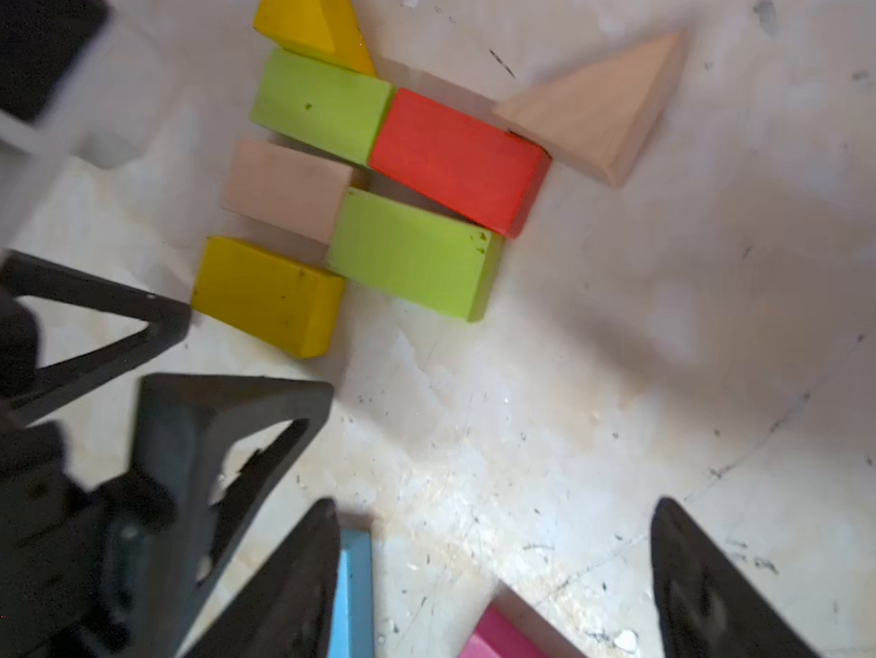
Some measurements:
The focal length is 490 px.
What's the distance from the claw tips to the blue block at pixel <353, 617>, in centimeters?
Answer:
10.9 centimeters in a straight line.
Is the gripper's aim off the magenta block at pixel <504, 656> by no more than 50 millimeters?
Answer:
no
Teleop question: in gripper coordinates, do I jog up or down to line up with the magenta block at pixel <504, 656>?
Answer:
Shift down.
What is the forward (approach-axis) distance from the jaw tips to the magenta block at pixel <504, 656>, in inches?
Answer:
Around 0.8 inches to go.
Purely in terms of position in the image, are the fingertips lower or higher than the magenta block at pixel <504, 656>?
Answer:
The fingertips are higher in the image.
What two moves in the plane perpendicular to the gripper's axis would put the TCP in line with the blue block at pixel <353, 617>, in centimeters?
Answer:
Shift 4.7 centimeters to the left and 9.2 centimeters down.
